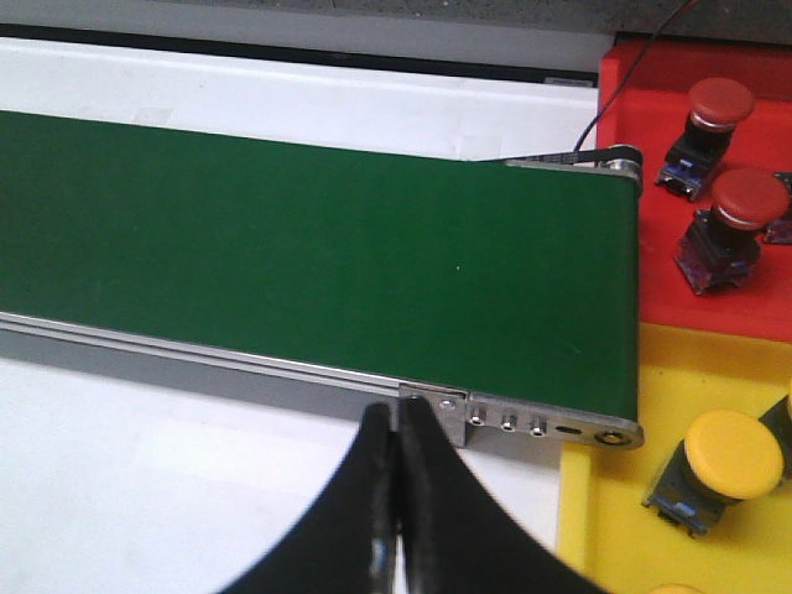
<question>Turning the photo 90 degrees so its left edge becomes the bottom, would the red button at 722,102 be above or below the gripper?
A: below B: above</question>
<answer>B</answer>
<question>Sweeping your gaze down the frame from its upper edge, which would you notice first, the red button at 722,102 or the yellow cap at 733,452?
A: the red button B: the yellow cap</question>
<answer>A</answer>
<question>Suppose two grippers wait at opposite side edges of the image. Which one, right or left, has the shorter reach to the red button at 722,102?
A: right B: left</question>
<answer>A</answer>
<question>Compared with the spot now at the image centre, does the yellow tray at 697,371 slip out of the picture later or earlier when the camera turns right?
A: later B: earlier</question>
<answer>A</answer>
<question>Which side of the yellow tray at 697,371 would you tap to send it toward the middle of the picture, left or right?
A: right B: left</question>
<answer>A</answer>
